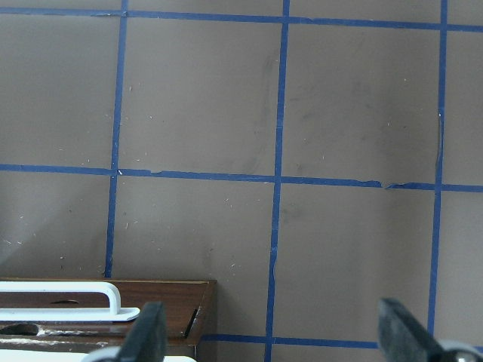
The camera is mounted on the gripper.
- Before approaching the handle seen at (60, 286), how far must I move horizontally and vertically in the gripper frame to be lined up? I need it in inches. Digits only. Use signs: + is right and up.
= [-9.0, -3.6]
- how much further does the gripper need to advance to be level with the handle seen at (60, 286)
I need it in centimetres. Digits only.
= 24.1
